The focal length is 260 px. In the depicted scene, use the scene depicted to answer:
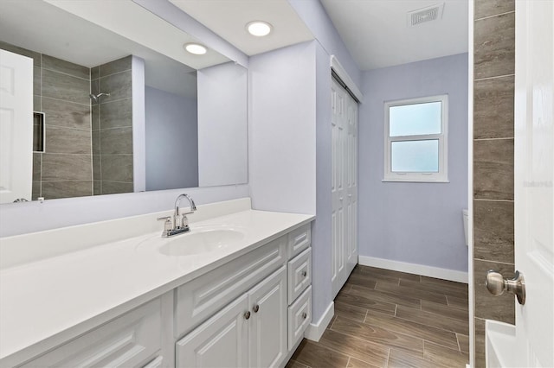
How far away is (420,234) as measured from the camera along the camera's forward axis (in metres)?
2.95

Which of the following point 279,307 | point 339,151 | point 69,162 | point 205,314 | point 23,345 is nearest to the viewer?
point 23,345

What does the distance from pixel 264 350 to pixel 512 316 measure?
1.18 metres

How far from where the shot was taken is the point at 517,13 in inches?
22.8

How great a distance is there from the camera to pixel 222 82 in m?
1.85

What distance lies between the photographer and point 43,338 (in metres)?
0.49

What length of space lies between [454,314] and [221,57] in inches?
107

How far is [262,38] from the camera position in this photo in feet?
5.81

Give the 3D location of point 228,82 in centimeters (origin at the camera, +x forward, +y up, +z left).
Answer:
(190, 74, 35)

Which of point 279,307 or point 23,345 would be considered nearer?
point 23,345

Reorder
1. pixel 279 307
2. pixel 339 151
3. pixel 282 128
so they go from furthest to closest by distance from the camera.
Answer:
pixel 339 151, pixel 282 128, pixel 279 307

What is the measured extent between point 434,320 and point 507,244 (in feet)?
3.82

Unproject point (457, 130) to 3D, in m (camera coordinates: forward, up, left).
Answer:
(2.75, 0.56, -1.91)

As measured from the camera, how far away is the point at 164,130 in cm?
152

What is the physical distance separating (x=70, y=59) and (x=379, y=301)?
8.88 feet

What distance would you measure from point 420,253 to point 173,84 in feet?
9.81

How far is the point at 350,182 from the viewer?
2.82 metres

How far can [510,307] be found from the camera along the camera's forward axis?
1232 millimetres

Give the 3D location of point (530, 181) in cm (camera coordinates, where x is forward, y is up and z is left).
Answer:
(50, 0, -49)

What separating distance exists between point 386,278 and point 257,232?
2169 mm

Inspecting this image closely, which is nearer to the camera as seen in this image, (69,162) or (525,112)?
(525,112)

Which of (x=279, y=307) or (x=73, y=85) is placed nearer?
(x=73, y=85)

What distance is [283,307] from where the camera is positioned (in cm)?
142
